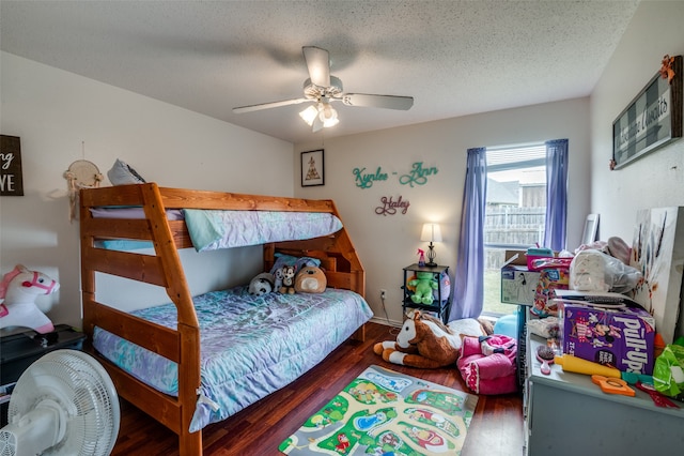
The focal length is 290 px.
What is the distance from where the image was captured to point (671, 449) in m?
0.86

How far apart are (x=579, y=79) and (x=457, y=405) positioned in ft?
8.70

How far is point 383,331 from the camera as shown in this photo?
11.2ft

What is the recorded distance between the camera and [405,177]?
11.4 ft

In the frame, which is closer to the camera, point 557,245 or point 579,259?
point 579,259

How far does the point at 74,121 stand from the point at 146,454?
2.32m

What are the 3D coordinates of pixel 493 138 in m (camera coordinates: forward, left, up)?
(2.99, -1.56, 0.92)

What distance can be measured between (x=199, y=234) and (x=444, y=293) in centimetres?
246

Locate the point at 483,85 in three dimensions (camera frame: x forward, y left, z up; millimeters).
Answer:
(2365, -1158, 1166)

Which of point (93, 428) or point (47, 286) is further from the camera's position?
point (47, 286)

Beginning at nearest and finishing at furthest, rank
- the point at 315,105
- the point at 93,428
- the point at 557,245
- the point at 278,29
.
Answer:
the point at 93,428
the point at 278,29
the point at 315,105
the point at 557,245

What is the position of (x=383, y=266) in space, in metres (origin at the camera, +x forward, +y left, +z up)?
(3.65, -0.52, -0.48)

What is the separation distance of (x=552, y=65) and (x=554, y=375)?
82.7 inches

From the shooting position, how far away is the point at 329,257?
344 cm

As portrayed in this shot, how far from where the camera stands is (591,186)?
101 inches

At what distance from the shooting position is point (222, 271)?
10.8 ft

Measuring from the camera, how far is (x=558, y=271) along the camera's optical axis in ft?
5.25

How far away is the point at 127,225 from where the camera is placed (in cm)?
178

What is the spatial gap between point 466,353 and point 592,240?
1.34 metres

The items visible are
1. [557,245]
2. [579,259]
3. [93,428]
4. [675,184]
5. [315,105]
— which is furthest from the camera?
[557,245]

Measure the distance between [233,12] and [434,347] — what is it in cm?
280

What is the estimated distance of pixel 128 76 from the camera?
220 cm
